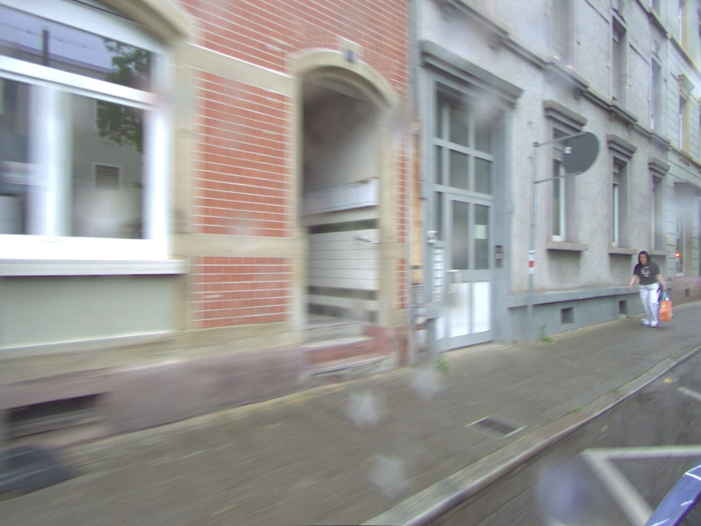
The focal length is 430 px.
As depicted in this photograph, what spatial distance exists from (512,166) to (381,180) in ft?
9.32

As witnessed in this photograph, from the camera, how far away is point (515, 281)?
716cm

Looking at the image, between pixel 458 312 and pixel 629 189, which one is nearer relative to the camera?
pixel 458 312

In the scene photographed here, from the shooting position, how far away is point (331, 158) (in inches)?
247

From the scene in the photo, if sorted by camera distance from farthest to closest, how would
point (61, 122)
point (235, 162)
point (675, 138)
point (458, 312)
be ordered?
point (675, 138) → point (458, 312) → point (235, 162) → point (61, 122)

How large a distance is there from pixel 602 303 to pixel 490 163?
4.53 metres

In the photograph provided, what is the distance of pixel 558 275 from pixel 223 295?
661 cm

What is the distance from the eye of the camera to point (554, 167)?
29.2 ft

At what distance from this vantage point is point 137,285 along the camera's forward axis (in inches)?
134

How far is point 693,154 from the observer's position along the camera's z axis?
14.6 meters

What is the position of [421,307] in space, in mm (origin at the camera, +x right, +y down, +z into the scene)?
(867, 532, 5352)

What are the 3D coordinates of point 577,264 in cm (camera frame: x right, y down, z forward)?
(453, 4, 868)

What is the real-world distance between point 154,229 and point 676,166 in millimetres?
15457

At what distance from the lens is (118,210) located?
3549mm

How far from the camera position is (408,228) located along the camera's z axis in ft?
17.9

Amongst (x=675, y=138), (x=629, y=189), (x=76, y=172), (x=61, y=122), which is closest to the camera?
(x=61, y=122)

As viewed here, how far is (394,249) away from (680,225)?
13543mm

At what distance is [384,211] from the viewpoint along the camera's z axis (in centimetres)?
532

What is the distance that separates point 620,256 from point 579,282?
241 centimetres

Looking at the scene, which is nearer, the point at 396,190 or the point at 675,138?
the point at 396,190

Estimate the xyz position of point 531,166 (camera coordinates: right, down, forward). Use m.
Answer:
(3.13, -1.61, 7.50)

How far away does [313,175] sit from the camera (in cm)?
658

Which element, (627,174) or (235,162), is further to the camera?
(627,174)
